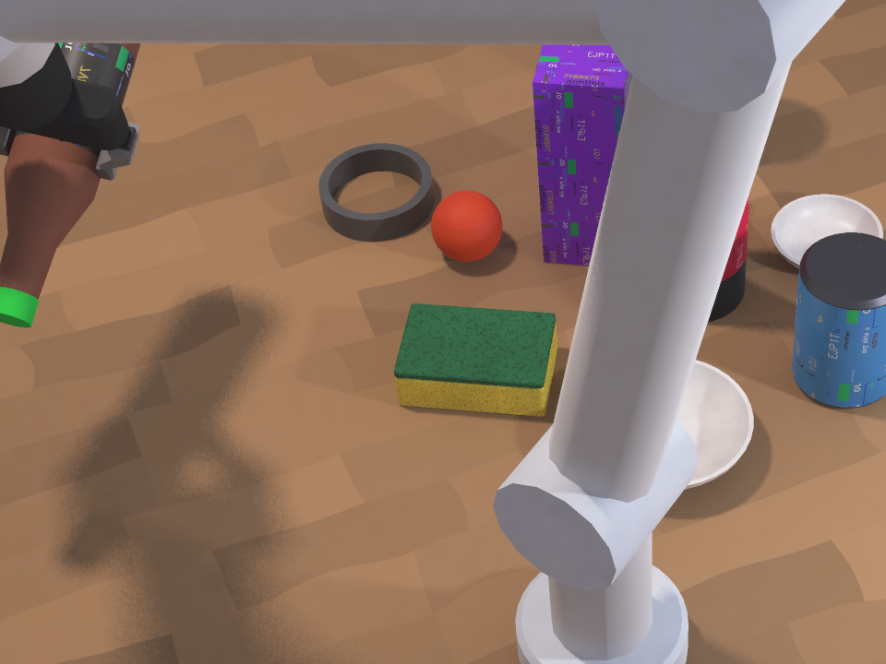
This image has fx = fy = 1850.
**How far away does the box at (576,143) sit from the point where this was shot? Measure in m. Digits only.**
1.35

**How far away does the ball at (466,226) sit from the point where this was shot? Measure in m. Digits only.**
1.41

**How far away does the can at (842,321) sit from the point where this was shot? Measure in m. Digits only.**
1.25

**How far away does the surface at (357,444) sit from the point where this was shot? Measure in m. Digits only.**
1.33

**How far away does the surface at (254,234) sit from the point where this was shot? Measure in m. Digits only.**
1.49

